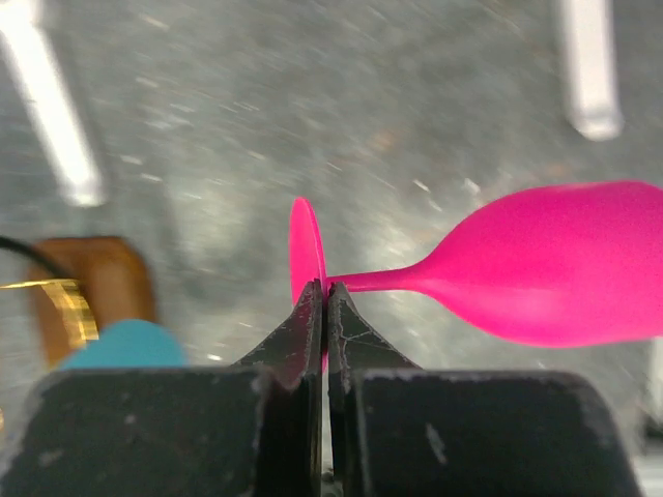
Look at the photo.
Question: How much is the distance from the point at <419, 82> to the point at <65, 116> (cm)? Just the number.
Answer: 32.9

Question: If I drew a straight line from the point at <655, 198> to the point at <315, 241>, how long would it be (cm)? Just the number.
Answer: 14.1

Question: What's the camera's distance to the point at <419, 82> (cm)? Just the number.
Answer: 36.7

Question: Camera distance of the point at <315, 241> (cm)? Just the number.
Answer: 15.0

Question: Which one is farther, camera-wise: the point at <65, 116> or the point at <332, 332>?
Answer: point at <65, 116>

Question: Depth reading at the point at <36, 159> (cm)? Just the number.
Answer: 40.5

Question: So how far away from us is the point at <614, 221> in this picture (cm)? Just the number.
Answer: 15.9

